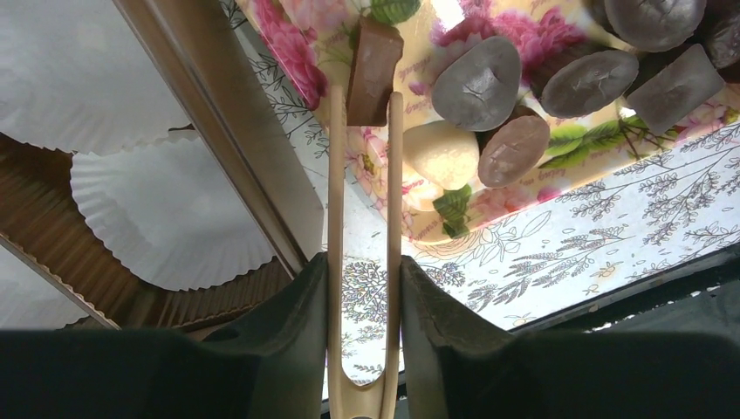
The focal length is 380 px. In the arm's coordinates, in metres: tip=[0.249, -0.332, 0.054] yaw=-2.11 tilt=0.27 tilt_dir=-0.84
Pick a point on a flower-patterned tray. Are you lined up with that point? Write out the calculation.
Flower-patterned tray: at (602, 141)
Going straight down, the gripper lands at: (359, 194)
Gap right in the picture ≈ 0.112 m
Gap up in the picture ≈ 0.030 m
Picture right, in the arm's axes = (cos(yaw), sin(yaw)) = (cos(-2.11), sin(-2.11)) = (-0.513, -0.858)
Picture up, in the arm's axes = (-sin(yaw), cos(yaw)) = (0.858, -0.513)
Move = gap right * picture right + gap up * picture up = 0.112 * (-0.513, -0.858) + 0.030 * (0.858, -0.513) = (-0.032, -0.111) m
New position = tip + move = (0.249, -0.332) + (-0.032, -0.111) = (0.217, -0.443) m
Length of the move = sqrt((-0.032)^2 + (-0.111)^2) = 0.116 m
Lined up (within 0.02 m)? 0.116 >= 0.02, so no
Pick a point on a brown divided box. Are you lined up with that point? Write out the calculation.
Brown divided box: at (47, 236)
Going straight down, the gripper lands at: (359, 194)
Gap right in the picture ≈ -0.126 m
Gap up in the picture ≈ 0.008 m (measured in the arm's xy plane; from this camera angle, the point appears below the landing spot)
Picture right, in the arm's axes = (cos(yaw), sin(yaw)) = (cos(-2.11), sin(-2.11)) = (-0.513, -0.858)
Picture up, in the arm's axes = (-sin(yaw), cos(yaw)) = (0.858, -0.513)
Move = gap right * picture right + gap up * picture up = -0.126 * (-0.513, -0.858) + 0.008 * (0.858, -0.513) = (0.072, 0.104) m
New position = tip + move = (0.249, -0.332) + (0.072, 0.104) = (0.321, -0.228) m
Length of the move = sqrt(0.072^2 + 0.104^2) = 0.126 m
Lined up (within 0.02 m)? 0.126 >= 0.02, so no
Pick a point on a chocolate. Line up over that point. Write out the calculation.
Chocolate: at (476, 86)
Going straight down, the gripper lands at: (359, 194)
Gap right in the picture ≈ 0.042 m
Gap up in the picture ≈ 0.060 m
Picture right, in the arm's axes = (cos(yaw), sin(yaw)) = (cos(-2.11), sin(-2.11)) = (-0.513, -0.858)
Picture up, in the arm's axes = (-sin(yaw), cos(yaw)) = (0.858, -0.513)
Move = gap right * picture right + gap up * picture up = 0.042 * (-0.513, -0.858) + 0.060 * (0.858, -0.513) = (0.030, -0.067) m
New position = tip + move = (0.249, -0.332) + (0.030, -0.067) = (0.279, -0.399) m
Length of the move = sqrt(0.030^2 + (-0.067)^2) = 0.073 m
Lined up before moving (within 0.02 m)? 0.073 >= 0.02, so no
